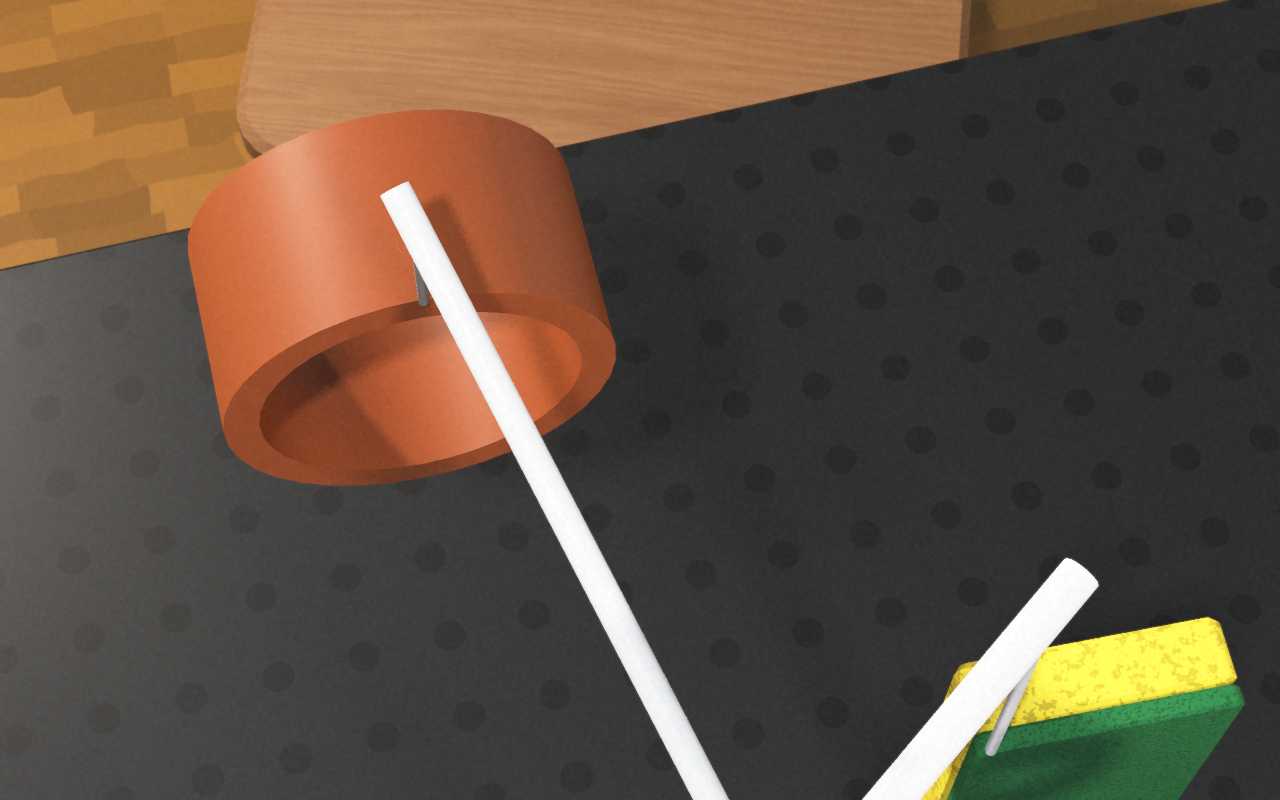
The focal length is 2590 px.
depth at the surface at (182,73): 211.4 centimetres
farther from lens, the surface at (424,102) or the surface at (313,700): the surface at (424,102)
distance between the surface at (313,700) and the surface at (424,102): 71.1 centimetres
the surface at (1272,526) ↔ the surface at (1175,797) distance: 24.2 centimetres
nearer the camera, the surface at (1212,760) or the surface at (1175,797): the surface at (1175,797)
the surface at (1272,526) distance from lens: 95.1 centimetres
depth of the surface at (1148,51): 103.9 centimetres
